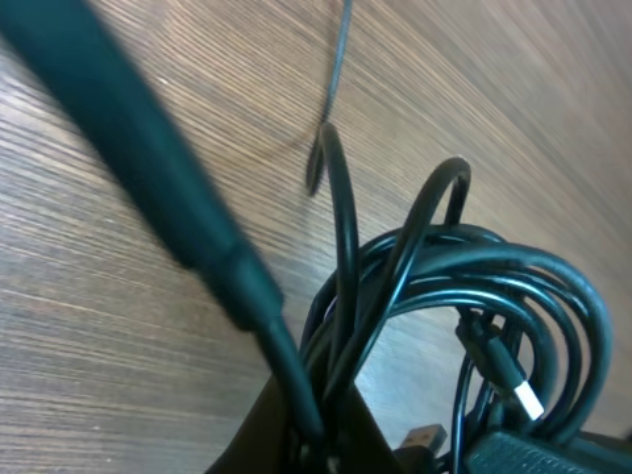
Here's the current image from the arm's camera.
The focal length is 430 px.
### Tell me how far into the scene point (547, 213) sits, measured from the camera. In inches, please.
The distance between the lens and point (547, 213) is 13.3 in.

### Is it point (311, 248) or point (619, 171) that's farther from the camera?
As for point (311, 248) and point (619, 171), the farther away is point (619, 171).

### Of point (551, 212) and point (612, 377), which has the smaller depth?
Point (551, 212) and point (612, 377) differ in depth, and the closer of them is point (551, 212).

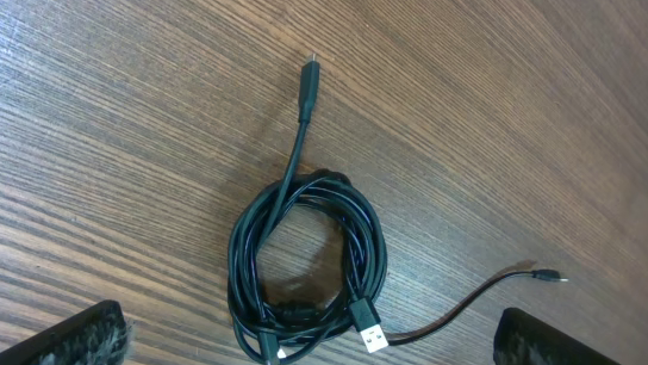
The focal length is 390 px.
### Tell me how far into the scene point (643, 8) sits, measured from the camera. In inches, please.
The distance between the lens and point (643, 8) is 14.7 in.

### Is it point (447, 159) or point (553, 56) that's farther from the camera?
As for point (447, 159) and point (553, 56), the farther away is point (553, 56).

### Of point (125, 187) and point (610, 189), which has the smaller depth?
Point (125, 187) and point (610, 189) differ in depth, and the closer of them is point (125, 187).

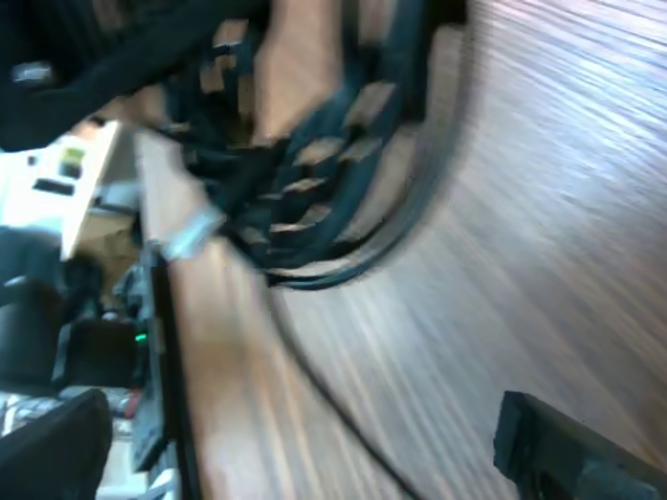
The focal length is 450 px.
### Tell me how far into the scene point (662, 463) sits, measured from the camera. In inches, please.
The distance between the lens and point (662, 463) is 5.0 in.

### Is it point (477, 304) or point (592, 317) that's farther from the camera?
As for point (477, 304) and point (592, 317), the farther away is point (477, 304).

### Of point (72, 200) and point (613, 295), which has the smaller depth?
Point (72, 200) and point (613, 295) differ in depth, and the closer of them is point (613, 295).

